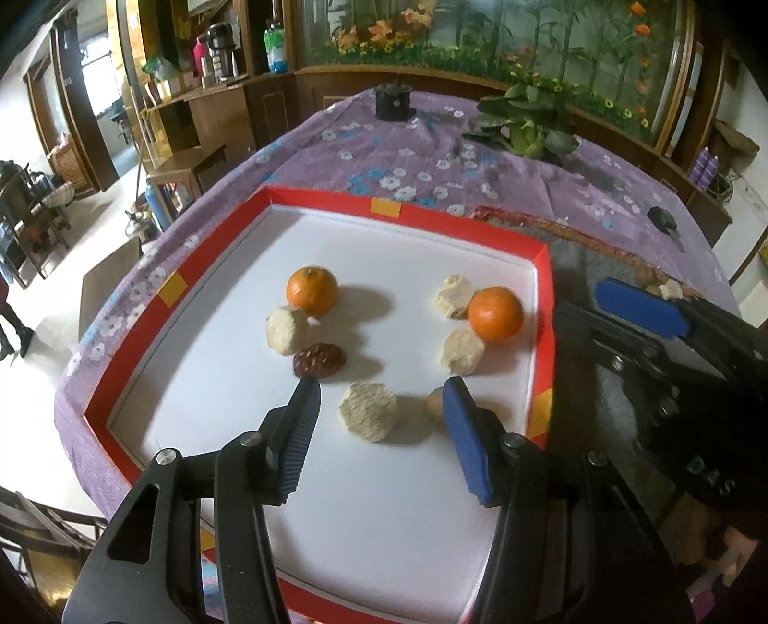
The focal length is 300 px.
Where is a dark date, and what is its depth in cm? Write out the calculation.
Position in the image: (321, 360)
Edges: (293, 360), (345, 360)
Size in the image = 345 - 293 = 52 px
True size: about 2.9 cm
Distance from the camera = focal length * true size / size in the image = 300 * 2.9 / 52 = 16.7 cm
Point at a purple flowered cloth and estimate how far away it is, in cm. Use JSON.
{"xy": [420, 161], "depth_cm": 34.0}
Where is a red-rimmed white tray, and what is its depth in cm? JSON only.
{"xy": [382, 534], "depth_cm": 11.5}
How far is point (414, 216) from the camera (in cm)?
23.0
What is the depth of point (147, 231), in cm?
136.5
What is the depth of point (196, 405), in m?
0.154
